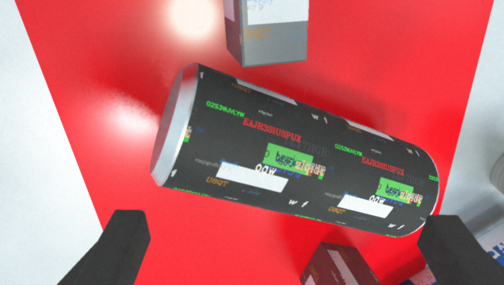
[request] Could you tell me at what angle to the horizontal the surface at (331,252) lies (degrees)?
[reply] 90
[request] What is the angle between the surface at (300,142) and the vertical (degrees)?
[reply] 55
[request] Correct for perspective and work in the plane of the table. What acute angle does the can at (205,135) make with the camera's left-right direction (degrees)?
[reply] 24
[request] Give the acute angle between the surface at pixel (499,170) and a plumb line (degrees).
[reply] 10
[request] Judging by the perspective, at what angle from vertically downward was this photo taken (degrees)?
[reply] 29
